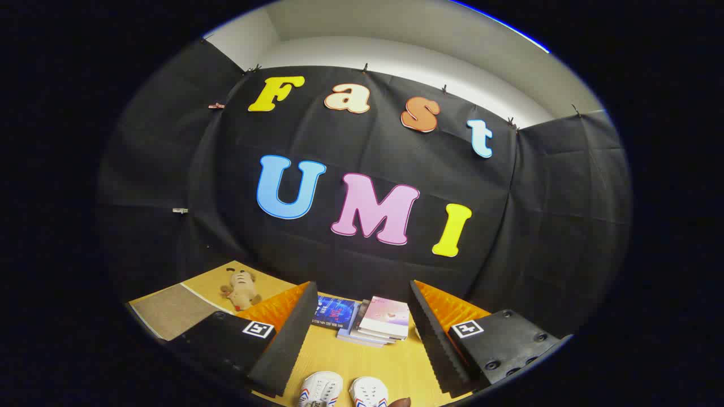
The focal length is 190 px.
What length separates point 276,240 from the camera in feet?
2.769

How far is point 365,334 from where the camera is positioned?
1.510 ft

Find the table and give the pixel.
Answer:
(367, 362)

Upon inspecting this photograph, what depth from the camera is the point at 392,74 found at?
0.841 meters

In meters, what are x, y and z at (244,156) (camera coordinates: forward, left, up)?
(0.825, 0.686, 0.346)

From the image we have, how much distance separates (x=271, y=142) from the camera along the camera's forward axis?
2.694 ft

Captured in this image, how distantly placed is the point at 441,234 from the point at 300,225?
687 mm

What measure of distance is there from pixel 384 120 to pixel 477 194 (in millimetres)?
648

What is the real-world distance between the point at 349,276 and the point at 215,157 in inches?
44.65

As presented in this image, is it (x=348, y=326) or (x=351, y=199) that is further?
(x=351, y=199)

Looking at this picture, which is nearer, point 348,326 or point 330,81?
point 348,326

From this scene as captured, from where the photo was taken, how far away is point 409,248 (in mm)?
857

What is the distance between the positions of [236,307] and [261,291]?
19.4 cm

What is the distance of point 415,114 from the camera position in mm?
832

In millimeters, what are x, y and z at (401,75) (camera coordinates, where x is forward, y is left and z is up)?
(853, -217, 987)

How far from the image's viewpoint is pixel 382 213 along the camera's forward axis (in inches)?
33.24

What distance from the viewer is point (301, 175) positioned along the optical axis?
32.58 inches
